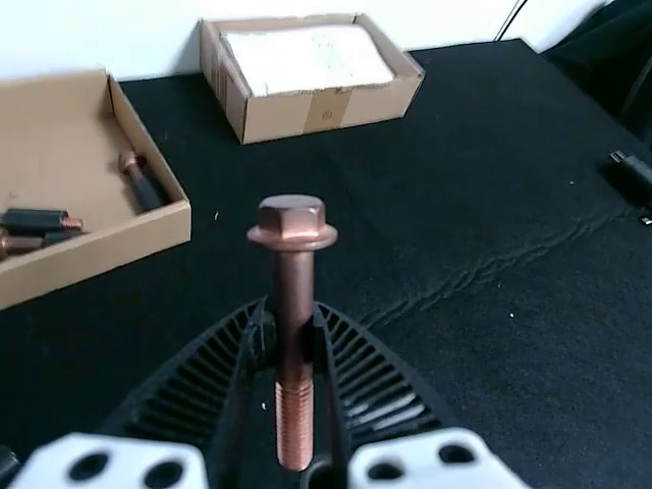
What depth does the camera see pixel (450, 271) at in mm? I'd estimate 379 millimeters.
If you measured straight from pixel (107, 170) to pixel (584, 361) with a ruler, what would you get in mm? Estimated: 397 millimeters.
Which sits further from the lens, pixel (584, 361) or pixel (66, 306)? Looks like pixel (584, 361).
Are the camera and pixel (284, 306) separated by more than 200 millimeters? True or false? false
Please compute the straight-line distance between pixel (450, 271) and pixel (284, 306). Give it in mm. ~286 millimeters
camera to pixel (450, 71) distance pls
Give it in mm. Around 562 millimeters.
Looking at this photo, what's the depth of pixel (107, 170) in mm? Somewhere near 358 millimeters.
